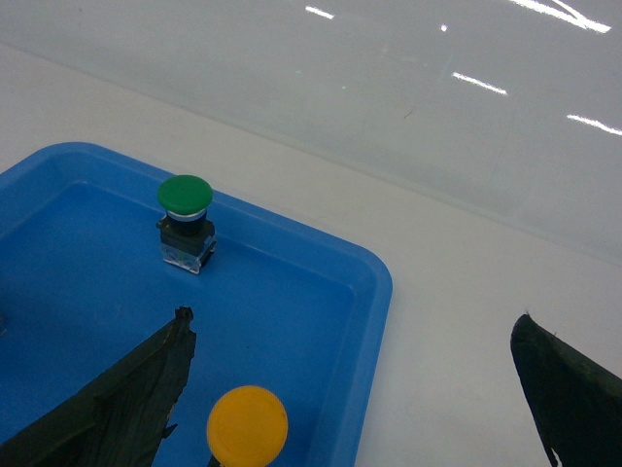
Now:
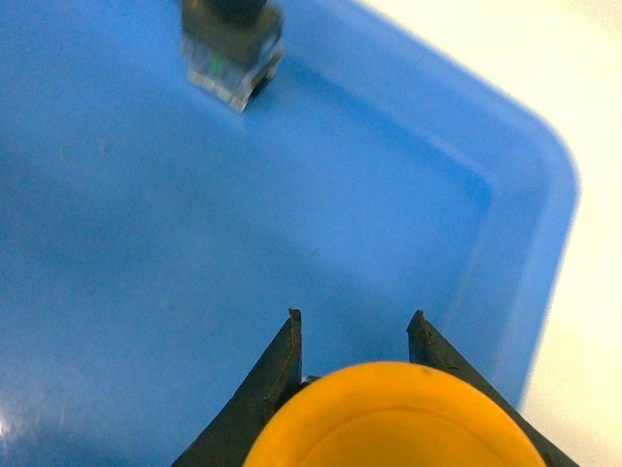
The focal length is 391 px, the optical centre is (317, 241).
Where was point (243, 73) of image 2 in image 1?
[195, 256]
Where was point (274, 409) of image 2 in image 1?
on the gripper
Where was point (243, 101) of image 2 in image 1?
[197, 269]
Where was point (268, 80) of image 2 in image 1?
[212, 254]
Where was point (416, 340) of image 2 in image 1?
on the gripper
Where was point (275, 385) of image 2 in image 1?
on the gripper
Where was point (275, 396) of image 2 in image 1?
on the gripper
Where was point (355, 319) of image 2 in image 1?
hidden
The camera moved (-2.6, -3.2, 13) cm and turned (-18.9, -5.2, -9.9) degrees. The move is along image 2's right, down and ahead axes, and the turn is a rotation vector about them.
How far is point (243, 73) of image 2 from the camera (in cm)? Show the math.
Same point in image 1: (195, 256)
Lens distortion: small
Without the rotation = (195, 256) rotated by (18.9, 5.2, 9.9) degrees = (239, 106)
Shift in y = 106 − 73 = 33 px
Pixels from centre = 106 − 241 = -135 px
Depth = (focal length × move down − pixels from centre × move ahead) ÷ shift = (391 × (-3.2) − (-135) × 13) ÷ 33 = (-1251.2 − (-1755)) ÷ 33 = 503.8 ÷ 33 = 15.3 cm
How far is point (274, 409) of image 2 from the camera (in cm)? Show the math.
Same point in image 1: it moves with the camera, so can't triangulate
Estimated depth ≈ 6.7 cm
